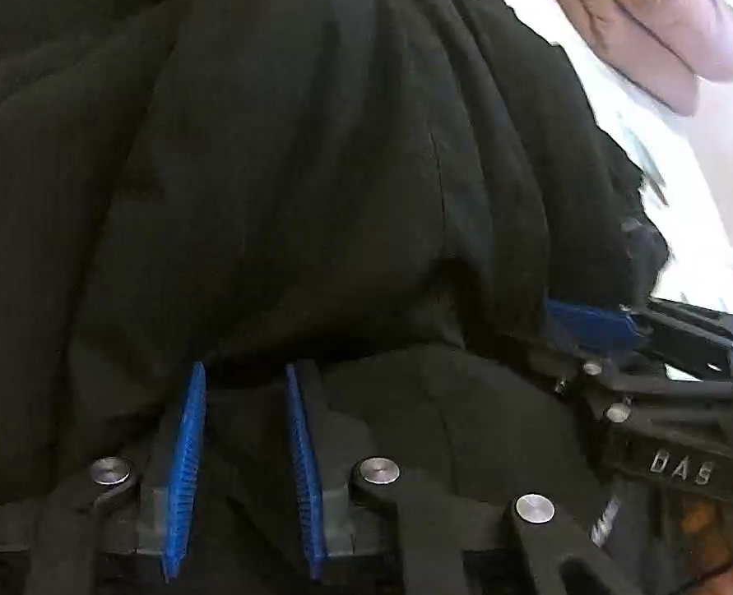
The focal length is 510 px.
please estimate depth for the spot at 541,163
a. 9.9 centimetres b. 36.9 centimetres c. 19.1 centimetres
c
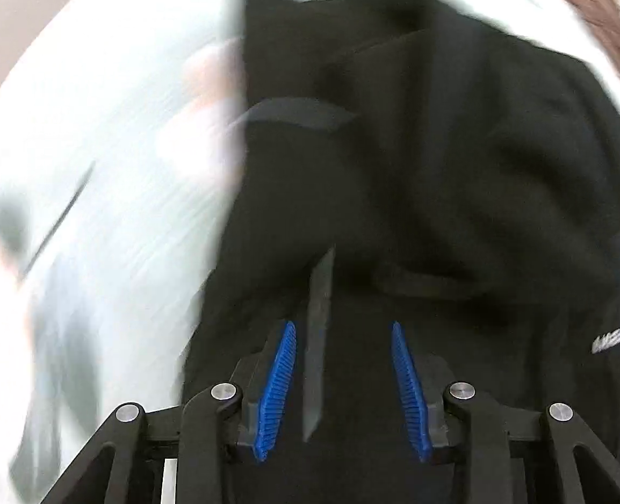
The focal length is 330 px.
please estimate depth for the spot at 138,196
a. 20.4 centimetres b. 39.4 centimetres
a
